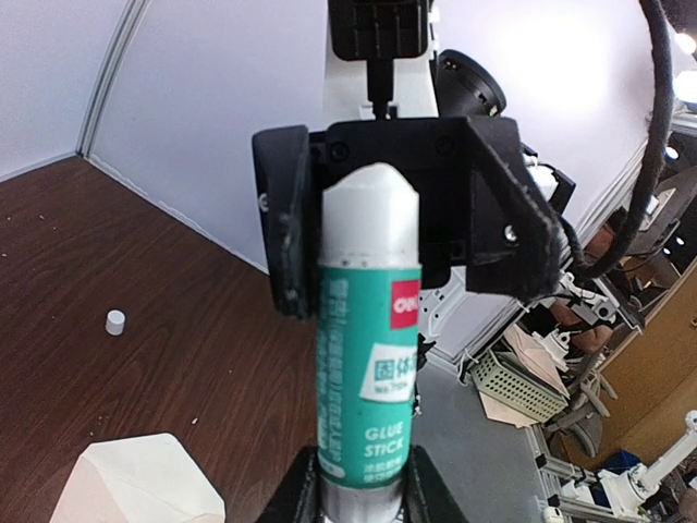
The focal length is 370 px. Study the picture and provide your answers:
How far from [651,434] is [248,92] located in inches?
111.20

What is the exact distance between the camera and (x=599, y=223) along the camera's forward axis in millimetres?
642

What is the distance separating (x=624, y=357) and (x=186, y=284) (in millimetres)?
2869

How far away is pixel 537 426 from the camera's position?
32.07 inches

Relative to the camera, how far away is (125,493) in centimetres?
26.0

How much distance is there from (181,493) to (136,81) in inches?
28.90

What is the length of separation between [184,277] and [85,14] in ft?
1.725

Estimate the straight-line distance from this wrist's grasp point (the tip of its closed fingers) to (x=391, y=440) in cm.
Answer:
2.6

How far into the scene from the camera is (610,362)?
7.520ft

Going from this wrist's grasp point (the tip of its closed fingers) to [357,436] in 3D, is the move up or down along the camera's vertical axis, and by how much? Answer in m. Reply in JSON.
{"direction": "up", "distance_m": 0.018}

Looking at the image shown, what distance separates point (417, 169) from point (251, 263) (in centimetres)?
61.2

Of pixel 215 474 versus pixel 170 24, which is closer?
pixel 215 474

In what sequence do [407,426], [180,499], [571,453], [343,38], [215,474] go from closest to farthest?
[407,426]
[343,38]
[180,499]
[215,474]
[571,453]

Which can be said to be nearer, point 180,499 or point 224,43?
point 180,499

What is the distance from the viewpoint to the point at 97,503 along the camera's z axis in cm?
23.4

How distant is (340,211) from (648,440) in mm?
2801

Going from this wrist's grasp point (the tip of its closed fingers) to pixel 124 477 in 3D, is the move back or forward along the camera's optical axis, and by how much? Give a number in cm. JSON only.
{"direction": "forward", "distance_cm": 17.7}

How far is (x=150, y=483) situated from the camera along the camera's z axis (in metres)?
0.283

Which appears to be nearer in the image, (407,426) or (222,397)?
(407,426)

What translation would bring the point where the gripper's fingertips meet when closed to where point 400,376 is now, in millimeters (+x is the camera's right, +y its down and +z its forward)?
(7, -32, -20)

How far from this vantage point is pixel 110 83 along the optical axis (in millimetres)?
584

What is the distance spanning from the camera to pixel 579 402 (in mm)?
1665

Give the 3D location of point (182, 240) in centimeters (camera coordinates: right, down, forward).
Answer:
(-32.3, -5.9, 61.9)

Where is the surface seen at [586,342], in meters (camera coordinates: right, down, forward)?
(0.871, 0.268, 1.202)

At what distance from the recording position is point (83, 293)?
0.400 meters

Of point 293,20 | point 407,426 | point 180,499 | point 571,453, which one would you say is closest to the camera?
point 407,426

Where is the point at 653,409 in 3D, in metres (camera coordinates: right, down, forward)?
(2.002, 0.925, 1.811)
